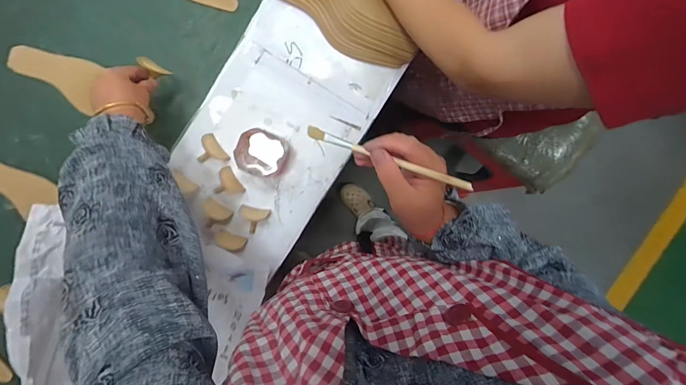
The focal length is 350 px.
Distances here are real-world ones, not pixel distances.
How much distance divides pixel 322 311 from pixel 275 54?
16.16 inches

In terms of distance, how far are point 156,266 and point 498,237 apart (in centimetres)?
36.1

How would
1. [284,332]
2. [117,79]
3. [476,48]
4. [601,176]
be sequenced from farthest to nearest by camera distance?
[601,176] > [117,79] > [476,48] > [284,332]

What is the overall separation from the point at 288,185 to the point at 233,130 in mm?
126

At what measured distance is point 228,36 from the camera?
60.2 cm

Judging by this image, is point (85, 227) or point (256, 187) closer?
point (85, 227)

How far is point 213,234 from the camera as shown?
1.889 ft

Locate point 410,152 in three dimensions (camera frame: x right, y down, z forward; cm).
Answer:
(6.2, -3.7, 32.4)

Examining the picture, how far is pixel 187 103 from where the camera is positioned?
61.4 centimetres

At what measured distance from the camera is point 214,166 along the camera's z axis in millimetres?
579

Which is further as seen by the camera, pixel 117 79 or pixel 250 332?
pixel 117 79

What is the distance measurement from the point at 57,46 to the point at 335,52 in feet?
1.520

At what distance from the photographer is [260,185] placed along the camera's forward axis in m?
0.583

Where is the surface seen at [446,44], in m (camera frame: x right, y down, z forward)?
(0.131, -0.188, 0.445)

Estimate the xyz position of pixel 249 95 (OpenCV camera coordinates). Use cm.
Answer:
(-15.1, -15.7, 56.6)

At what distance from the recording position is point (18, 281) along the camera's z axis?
47.7 cm

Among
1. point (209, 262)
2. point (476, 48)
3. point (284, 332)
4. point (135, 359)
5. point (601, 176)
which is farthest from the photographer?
point (601, 176)

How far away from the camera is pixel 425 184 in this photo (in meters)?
0.333

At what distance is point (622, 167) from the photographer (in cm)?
127.9

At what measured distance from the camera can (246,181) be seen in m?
0.581

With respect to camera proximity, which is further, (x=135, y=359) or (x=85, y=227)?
(x=85, y=227)

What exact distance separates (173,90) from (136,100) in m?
0.137

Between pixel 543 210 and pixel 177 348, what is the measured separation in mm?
1785
